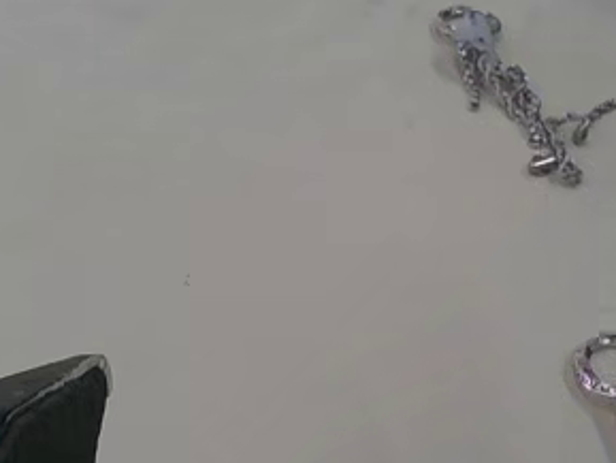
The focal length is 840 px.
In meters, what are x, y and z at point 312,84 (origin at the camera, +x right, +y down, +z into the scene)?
(0.001, -0.041, 0.240)

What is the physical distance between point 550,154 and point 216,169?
8.6 centimetres

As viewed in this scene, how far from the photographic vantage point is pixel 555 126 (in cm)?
22.6

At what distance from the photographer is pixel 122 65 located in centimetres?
24.3

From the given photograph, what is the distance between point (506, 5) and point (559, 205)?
3.56 inches

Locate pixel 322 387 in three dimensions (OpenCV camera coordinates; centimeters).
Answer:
(0.3, 3.1, 16.6)

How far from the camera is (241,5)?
0.267 meters

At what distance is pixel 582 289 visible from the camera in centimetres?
18.8

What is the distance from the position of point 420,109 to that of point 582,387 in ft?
0.312

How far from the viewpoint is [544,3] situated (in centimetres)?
27.2

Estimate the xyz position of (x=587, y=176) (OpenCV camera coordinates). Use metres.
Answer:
(0.072, -0.014, 0.216)

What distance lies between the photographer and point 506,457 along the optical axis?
157 mm

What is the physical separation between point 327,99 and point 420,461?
0.114 metres

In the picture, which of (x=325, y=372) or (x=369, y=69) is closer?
(x=325, y=372)

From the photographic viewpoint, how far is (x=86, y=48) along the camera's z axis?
24.9 centimetres

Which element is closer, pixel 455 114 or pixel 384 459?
pixel 384 459

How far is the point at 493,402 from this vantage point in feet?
0.542

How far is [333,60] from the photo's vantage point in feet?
0.812

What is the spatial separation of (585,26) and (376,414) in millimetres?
159

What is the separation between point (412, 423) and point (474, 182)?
0.245 ft

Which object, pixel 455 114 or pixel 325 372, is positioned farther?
pixel 455 114
